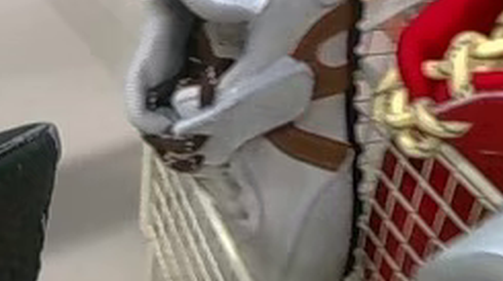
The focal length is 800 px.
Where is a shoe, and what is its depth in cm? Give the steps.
Pixel: (243, 66)
Opposite edges: (126, 96), (351, 100)
Size in pixels = sqrt((351 - 126)^2 + (100 - 96)^2) = 225 px
Real size: about 7.3 cm
Distance from the camera = focal length * real size / size in pixels = 800 * 7.3 / 225 = 26.0 cm
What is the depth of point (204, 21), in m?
0.245
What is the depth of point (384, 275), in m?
0.287
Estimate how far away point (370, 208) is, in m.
0.286
